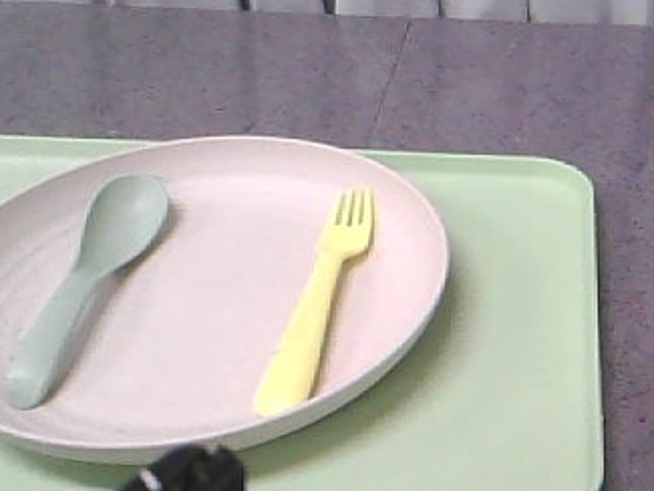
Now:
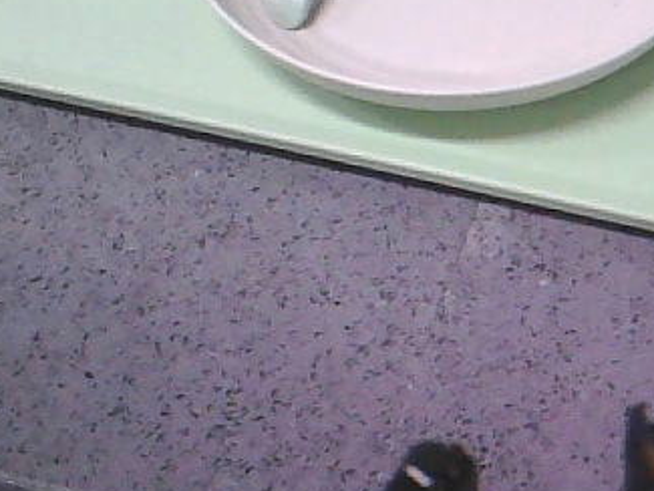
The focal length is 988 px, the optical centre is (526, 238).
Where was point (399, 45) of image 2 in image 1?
[142, 407]
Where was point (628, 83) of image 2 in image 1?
[372, 409]
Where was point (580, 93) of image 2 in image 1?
[326, 425]
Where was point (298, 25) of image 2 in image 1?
[36, 403]
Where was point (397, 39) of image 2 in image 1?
[140, 401]
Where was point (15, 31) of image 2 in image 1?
out of view
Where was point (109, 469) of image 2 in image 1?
out of view
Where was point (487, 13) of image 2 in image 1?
[232, 365]
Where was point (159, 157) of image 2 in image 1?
out of view
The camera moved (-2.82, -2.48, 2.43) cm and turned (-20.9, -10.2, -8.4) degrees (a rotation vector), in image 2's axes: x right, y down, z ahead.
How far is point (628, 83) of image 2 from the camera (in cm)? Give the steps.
Same point in image 1: (372, 409)
Lens distortion: small
Without the rotation = (372, 409) rotated by (20.9, 10.2, 8.4) degrees = (554, 34)
Disparity in x = 554 − 628 = -74 px
Pixels from centre = 554 − 526 = 28 px
Depth = (focal length × move right − pixels from centre × move ahead) / disparity = (988 × (-2.82) − 28 × 2.43) / (-74) = (-2786.16 − 68.04) / (-74) = -2854.2 / (-74) = 38.6 cm
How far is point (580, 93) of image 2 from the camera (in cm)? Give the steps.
Same point in image 1: (326, 425)
Lens distortion: small
Without the rotation = (326, 425) rotated by (20.9, 10.2, 8.4) degrees = (507, 43)
Disparity in x = 507 − 580 = -73 px
Pixels from centre = 507 − 526 = -19 px
Depth = (focal length × move right − pixels from centre × move ahead) / disparity = (988 × (-2.82) − (-19) × 2.43) / (-73) = (-2786.16 − (-46.17)) / (-73) = -2739.99 / (-73) = 37.5 cm
